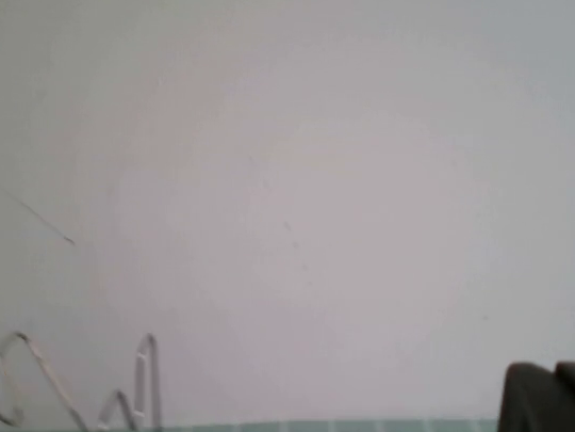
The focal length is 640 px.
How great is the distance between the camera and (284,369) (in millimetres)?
582

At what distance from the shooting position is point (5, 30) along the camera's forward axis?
476mm

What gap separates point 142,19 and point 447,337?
1.195 ft

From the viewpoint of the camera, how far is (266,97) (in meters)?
0.492

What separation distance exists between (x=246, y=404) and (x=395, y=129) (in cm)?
28.6

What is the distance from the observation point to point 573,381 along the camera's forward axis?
0.105 m

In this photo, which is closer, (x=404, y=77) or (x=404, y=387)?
(x=404, y=77)

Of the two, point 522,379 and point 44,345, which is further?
point 44,345

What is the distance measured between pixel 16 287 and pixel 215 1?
291 mm

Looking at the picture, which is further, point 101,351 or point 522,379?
point 101,351

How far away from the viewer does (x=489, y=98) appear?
49.4cm

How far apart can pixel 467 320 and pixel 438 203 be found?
116 millimetres

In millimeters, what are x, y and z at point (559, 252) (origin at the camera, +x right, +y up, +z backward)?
(227, -30, -541)

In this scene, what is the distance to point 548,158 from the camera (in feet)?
1.677

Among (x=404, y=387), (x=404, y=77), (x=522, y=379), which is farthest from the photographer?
(x=404, y=387)

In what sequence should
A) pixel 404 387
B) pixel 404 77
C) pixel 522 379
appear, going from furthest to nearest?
pixel 404 387
pixel 404 77
pixel 522 379

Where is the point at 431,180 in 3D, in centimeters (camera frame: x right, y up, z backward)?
(11.5, 2.8, -51.7)

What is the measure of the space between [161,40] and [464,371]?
384mm

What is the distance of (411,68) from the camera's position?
0.486 metres

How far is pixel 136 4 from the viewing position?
18.42 inches

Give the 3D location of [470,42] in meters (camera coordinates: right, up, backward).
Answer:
(0.134, 0.127, -0.479)

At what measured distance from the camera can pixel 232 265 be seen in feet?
1.790
